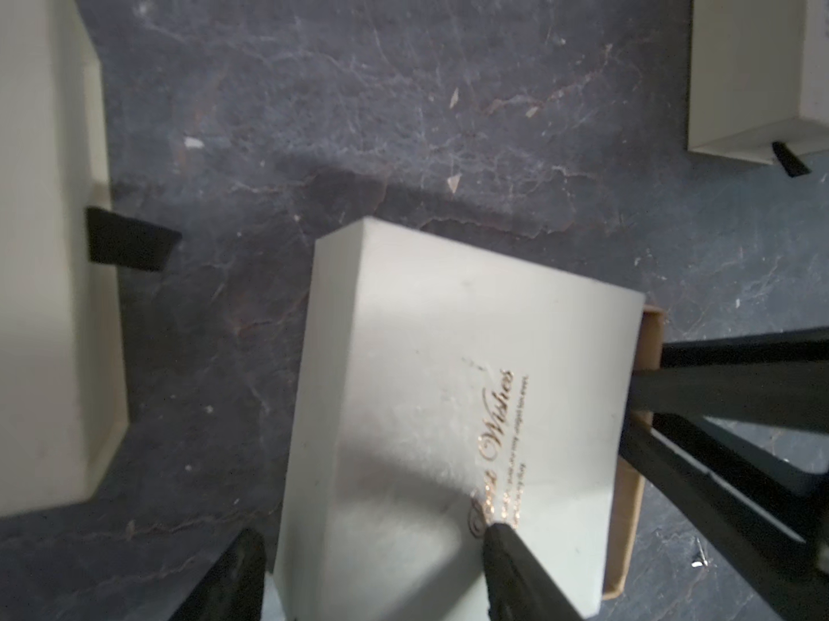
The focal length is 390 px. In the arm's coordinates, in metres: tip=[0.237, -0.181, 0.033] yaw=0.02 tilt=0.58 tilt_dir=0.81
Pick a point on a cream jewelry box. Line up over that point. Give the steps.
Cream jewelry box: at (441, 368)
Going straight down, the gripper lands at: (370, 551)
Gap right in the image ≈ 0.013 m
Gap up in the image ≈ 0.044 m
Image right, in the arm's axes = (cos(yaw), sin(yaw)) = (cos(0.02), sin(0.02)) = (1.000, 0.020)
Image up, in the arm's axes = (-sin(yaw), cos(yaw)) = (-0.020, 1.000)
Move = gap right · image right + gap up · image up = 0.013 · (1.000, 0.020) + 0.044 · (-0.020, 1.000) = (0.012, 0.044) m
Target = tip + move = (0.237, -0.181) + (0.012, 0.044) = (0.249, -0.137) m
Length of the move = √(0.012² + 0.044²) = 0.046 m
Lined up already (within 0.02 m)? 0.046 ≥ 0.02, so no
